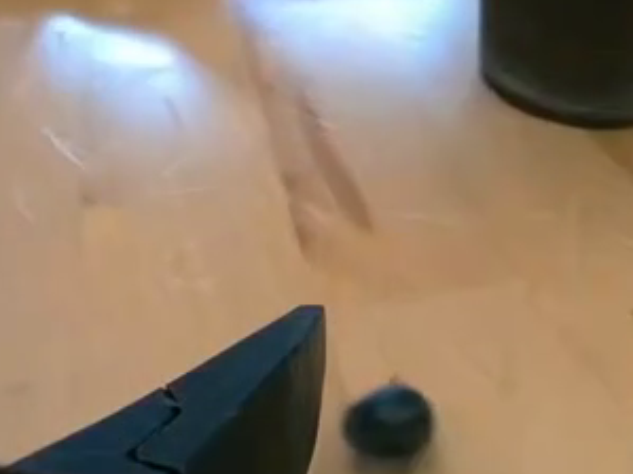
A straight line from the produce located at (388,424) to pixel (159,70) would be 6 in long.
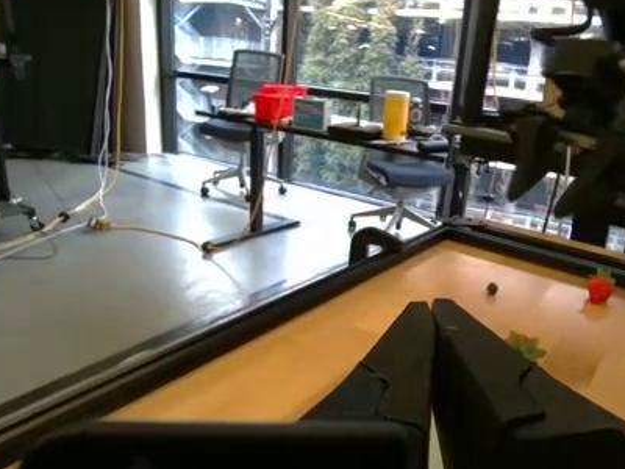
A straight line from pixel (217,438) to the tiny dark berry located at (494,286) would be 25 in long.
